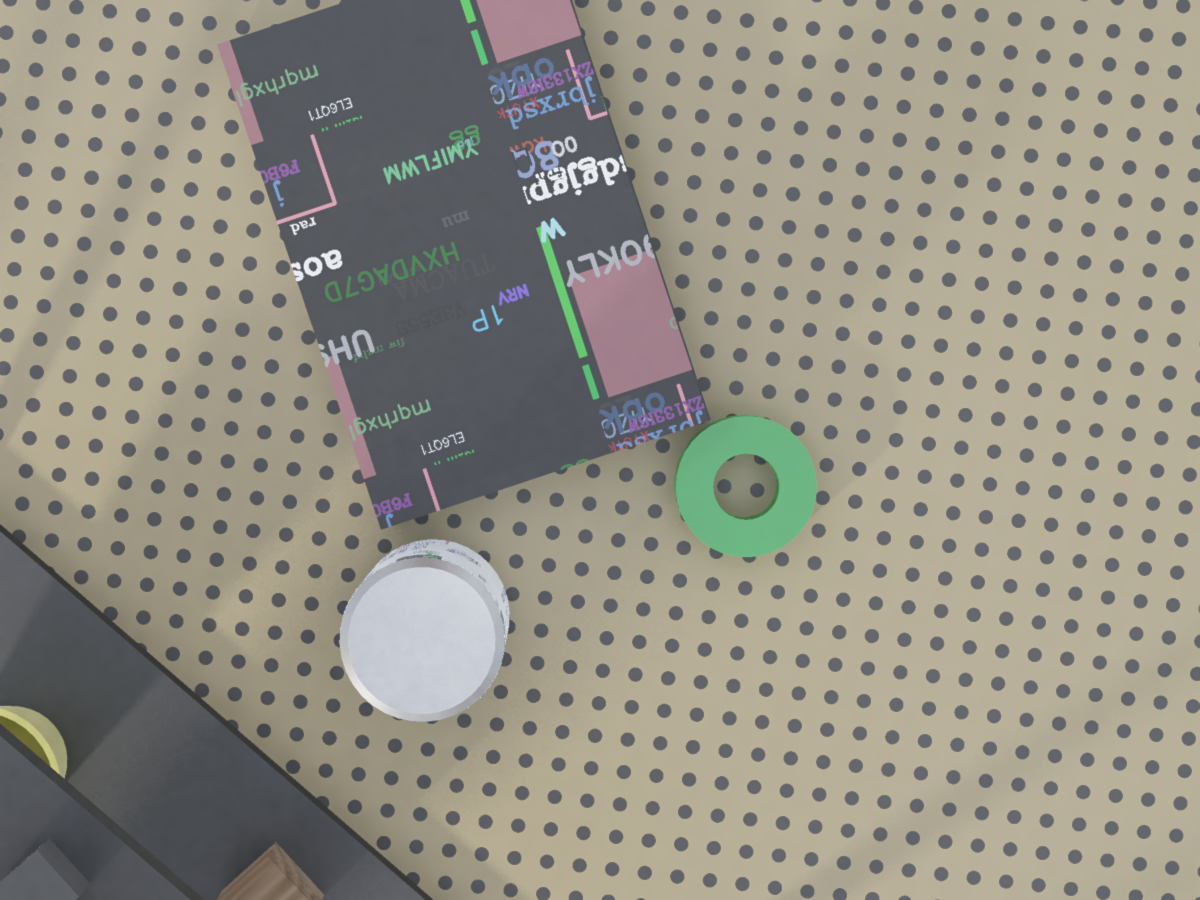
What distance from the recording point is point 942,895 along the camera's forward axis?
51.04 inches

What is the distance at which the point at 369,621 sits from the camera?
1176mm

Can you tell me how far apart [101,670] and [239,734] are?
0.07 metres

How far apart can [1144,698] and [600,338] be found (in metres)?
0.32

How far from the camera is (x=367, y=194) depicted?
124.4cm

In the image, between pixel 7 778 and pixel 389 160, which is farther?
pixel 389 160

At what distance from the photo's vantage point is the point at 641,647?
128.9 cm

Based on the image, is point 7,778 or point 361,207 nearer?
point 7,778

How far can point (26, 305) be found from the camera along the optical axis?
1.28 meters

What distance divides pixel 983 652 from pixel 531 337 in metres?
0.27

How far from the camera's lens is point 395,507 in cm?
125.1

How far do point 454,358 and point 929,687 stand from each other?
284mm

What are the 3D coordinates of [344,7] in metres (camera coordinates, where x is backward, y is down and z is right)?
(-1.240, -0.208, -0.120)

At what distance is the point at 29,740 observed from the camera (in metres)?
1.27

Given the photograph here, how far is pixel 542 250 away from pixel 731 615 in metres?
0.20

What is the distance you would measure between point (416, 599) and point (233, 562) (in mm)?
146

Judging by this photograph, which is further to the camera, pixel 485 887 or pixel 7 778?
pixel 485 887

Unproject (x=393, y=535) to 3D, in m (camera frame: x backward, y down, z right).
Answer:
(-1.285, 0.042, -0.101)

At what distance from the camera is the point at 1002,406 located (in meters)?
1.29

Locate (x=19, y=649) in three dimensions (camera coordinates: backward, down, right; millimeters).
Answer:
(-1270, 96, -280)

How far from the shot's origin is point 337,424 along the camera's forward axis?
128.2 centimetres
